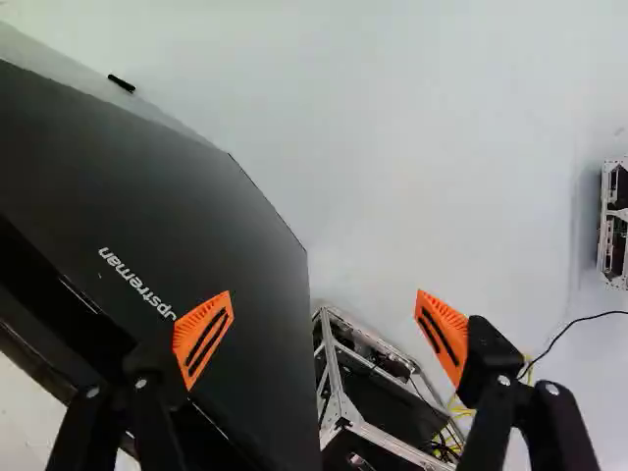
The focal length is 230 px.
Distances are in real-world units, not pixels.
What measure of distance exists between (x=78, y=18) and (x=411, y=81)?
1114mm

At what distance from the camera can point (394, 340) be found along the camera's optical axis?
107.3 cm

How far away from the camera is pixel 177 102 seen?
0.775 meters

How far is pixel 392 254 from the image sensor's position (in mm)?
971

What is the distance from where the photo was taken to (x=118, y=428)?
10.4 centimetres

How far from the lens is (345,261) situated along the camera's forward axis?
959 mm

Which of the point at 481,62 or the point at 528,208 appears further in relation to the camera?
the point at 528,208

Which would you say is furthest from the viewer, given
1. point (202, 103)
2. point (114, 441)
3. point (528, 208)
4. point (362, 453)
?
point (528, 208)

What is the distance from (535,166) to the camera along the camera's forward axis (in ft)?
3.064

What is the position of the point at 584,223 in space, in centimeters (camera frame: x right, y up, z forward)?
(117.0, 9.7, 102.0)

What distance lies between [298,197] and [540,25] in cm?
108.6

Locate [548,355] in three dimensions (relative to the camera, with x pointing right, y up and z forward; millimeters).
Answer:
(1168, -577, 1189)

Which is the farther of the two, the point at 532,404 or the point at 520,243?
the point at 520,243

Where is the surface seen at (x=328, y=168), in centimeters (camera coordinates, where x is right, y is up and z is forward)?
(1.8, 28.3, 86.6)

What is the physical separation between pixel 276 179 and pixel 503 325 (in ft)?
4.066

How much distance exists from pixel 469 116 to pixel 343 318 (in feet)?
2.979

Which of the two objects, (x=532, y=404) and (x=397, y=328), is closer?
(x=532, y=404)

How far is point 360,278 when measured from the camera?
0.983 metres

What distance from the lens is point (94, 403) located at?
0.094 m

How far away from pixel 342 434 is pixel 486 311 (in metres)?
0.954

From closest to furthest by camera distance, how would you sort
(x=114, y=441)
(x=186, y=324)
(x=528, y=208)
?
(x=114, y=441), (x=186, y=324), (x=528, y=208)

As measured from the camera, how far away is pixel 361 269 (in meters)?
0.974

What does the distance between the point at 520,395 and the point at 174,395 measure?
0.160 metres
